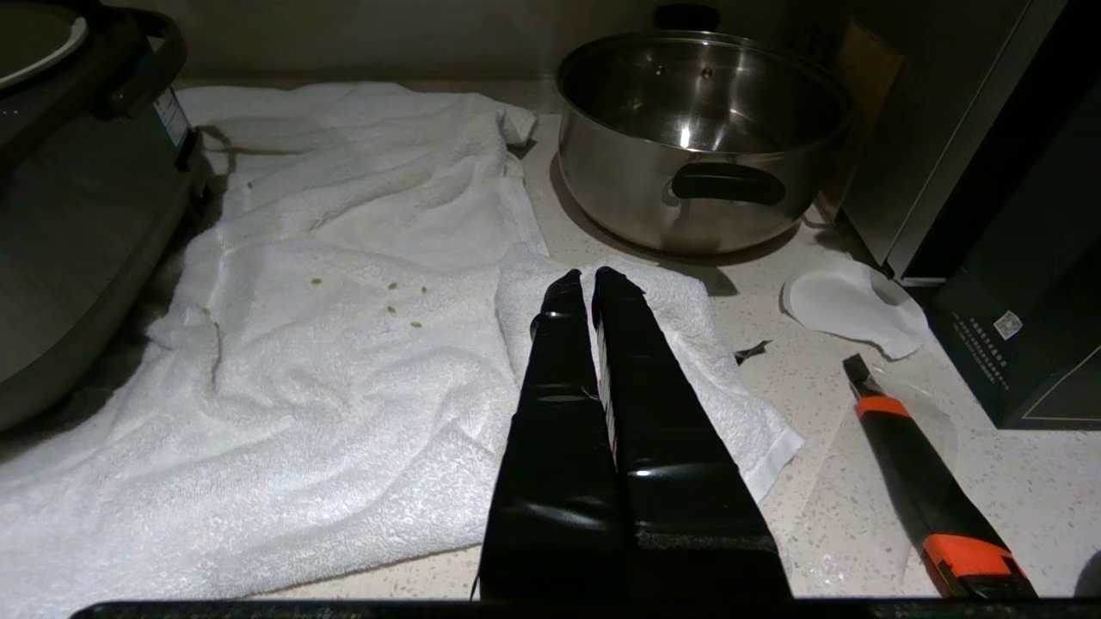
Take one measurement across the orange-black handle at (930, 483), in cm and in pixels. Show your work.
Real size ≈ 3.7 cm
Endpoints: (895, 507), (950, 471)
Size in pixels = √((950 - 895)² + (507 - 471)²) = 66 px
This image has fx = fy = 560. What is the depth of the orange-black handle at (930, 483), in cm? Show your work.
Distance = focal length · real size / size in pixels = 560 · 3.7 / 66 = 31.4 cm
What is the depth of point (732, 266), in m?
0.474
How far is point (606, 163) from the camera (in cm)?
43.5
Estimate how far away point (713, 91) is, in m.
0.570
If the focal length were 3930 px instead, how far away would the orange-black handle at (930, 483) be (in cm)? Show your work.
Distance = focal length · real size / size in pixels = 3930 · 3.7 / 66 = 220.3 cm
